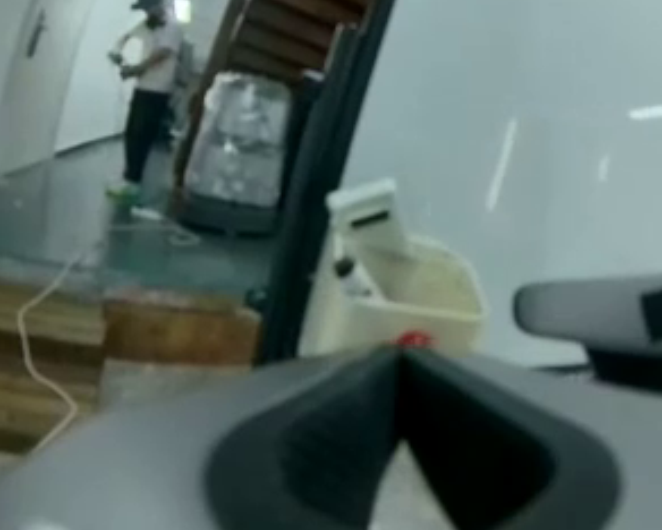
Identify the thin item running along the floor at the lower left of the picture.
It is a white cable or cord.

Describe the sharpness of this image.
Blurry and low in detail.

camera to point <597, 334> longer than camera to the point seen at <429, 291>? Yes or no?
no

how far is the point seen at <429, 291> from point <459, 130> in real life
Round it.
6 in

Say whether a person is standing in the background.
Yes, a person is standing in the background.

